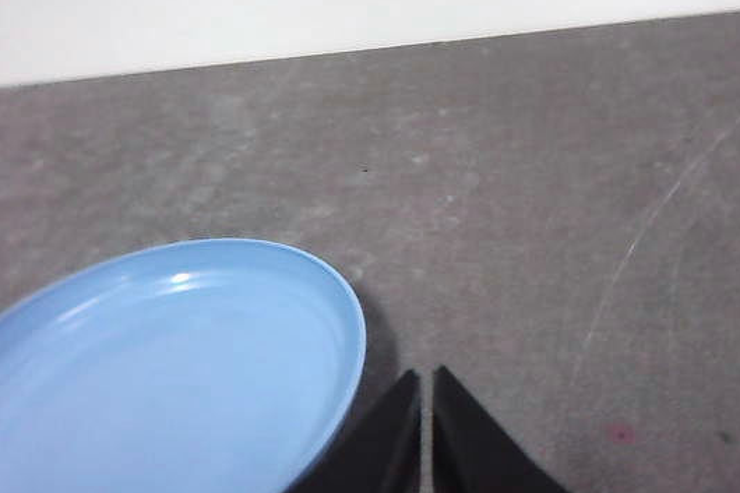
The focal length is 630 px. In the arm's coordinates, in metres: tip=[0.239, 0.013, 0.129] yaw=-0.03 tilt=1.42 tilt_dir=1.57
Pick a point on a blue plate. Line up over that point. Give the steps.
Blue plate: pixel (152, 397)
Spot straight below the gripper: below the image
Error right in the image ≈ -0.144 m
Error up in the image ≈ 0.122 m
Image right, in the arm's axes = (cos(yaw), sin(yaw)) = (cos(-0.03), sin(-0.03)) = (1.000, -0.030)
Image up, in the arm's axes = (-sin(yaw), cos(yaw)) = (0.030, 1.000)
Move = error right × image right + error up × image up = -0.144 × (1.000, -0.030) + 0.122 × (0.030, 1.000) = (-0.140, 0.126) m
Goal = tip + move = (0.239, 0.013) + (-0.140, 0.126) = (0.099, 0.139) m
Distance to move = √((-0.140)² + 0.126²) = 0.188 m
Lined up before moving (within 0.02 m)? 0.188 ≥ 0.02, so no
